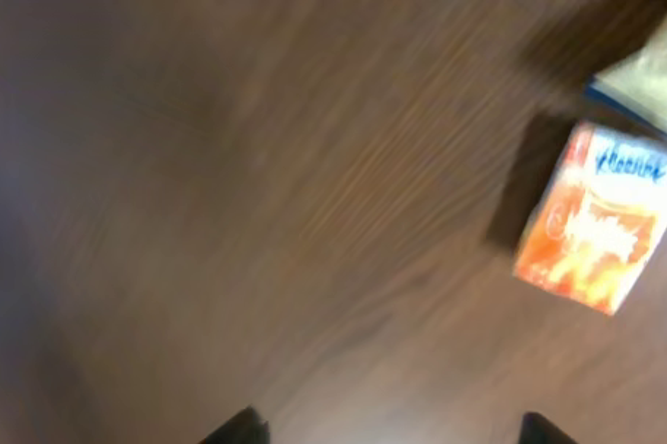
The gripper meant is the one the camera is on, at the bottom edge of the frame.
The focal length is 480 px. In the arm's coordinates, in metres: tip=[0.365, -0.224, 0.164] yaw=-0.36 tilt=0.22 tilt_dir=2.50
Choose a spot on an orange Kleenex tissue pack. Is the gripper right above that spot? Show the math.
Orange Kleenex tissue pack: at (621, 181)
Where the gripper would land: (457, 212)
Offset right in the image ≈ 0.071 m
Offset up in the image ≈ 0.026 m
Image right, in the arm's axes = (cos(yaw), sin(yaw)) = (cos(-0.36), sin(-0.36)) = (0.936, -0.352)
Image up, in the arm's axes = (-sin(yaw), cos(yaw)) = (0.352, 0.936)
Move = offset right × image right + offset up × image up = 0.071 × (0.936, -0.352) + 0.026 × (0.352, 0.936) = (0.076, -0.001) m
Goal = tip + move = (0.365, -0.224) + (0.076, -0.001) = (0.441, -0.225) m
Length of the move = √(0.076² + (-0.001)²) = 0.076 m
Lined up (within 0.02 m)? 0.076 ≥ 0.02, so no
